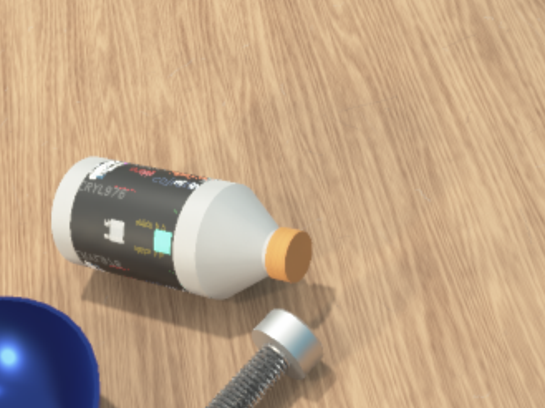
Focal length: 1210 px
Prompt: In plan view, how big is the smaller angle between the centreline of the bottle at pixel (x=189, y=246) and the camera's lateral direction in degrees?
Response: ~29°

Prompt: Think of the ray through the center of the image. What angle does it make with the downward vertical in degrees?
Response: ~47°

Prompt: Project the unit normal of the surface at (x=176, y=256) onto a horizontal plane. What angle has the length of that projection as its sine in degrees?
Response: ~60°

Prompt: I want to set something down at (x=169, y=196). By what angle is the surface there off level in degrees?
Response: ~3°

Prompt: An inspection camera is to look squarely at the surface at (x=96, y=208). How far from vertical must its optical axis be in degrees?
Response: ~31°

